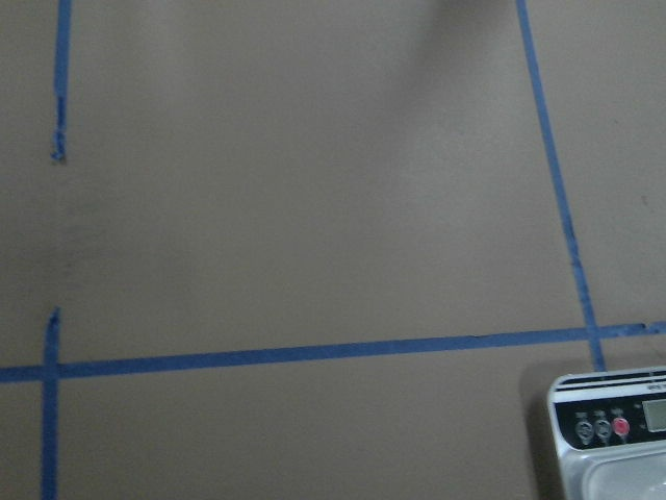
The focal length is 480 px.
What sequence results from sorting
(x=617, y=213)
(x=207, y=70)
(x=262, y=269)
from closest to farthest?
(x=262, y=269), (x=207, y=70), (x=617, y=213)

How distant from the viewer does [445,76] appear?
0.425 metres

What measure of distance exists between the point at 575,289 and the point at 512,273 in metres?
0.056

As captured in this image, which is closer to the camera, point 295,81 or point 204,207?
point 204,207

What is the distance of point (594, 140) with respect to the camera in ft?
1.424

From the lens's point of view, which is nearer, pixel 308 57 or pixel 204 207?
pixel 204 207

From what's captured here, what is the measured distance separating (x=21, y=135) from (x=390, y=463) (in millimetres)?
358

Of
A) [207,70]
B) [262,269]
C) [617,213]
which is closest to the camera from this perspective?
[262,269]

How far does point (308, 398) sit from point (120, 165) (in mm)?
221

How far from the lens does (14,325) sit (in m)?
0.325

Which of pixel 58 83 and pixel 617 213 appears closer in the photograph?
pixel 58 83

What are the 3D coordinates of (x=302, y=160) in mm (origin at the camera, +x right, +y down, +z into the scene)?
(-25, -73, 386)

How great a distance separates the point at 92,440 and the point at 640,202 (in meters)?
0.473

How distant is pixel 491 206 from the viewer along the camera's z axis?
1.319ft

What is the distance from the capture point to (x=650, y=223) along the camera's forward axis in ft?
1.385

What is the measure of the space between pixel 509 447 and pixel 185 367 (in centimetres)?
24.1

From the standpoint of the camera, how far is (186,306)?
346 millimetres

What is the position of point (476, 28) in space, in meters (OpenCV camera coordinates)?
(0.130, -0.205, 0.442)

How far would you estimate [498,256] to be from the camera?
0.392 metres

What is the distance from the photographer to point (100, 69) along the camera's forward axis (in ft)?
1.237

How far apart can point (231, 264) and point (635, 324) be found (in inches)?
12.95

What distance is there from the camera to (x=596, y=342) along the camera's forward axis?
1.270 feet

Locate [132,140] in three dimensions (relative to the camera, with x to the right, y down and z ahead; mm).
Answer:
(-153, -86, 368)
